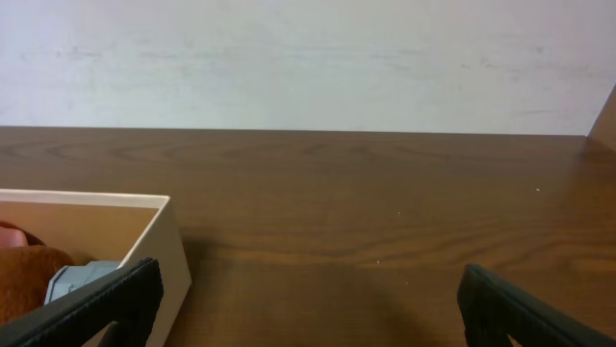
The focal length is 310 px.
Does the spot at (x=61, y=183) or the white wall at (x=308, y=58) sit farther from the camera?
The white wall at (x=308, y=58).
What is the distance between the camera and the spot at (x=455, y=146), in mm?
565 mm.
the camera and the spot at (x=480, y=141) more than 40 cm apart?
Yes.
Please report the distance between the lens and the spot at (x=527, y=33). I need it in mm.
523 mm.
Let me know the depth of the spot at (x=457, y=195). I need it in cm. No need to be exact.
43 cm.
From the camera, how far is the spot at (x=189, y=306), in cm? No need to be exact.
28 cm.
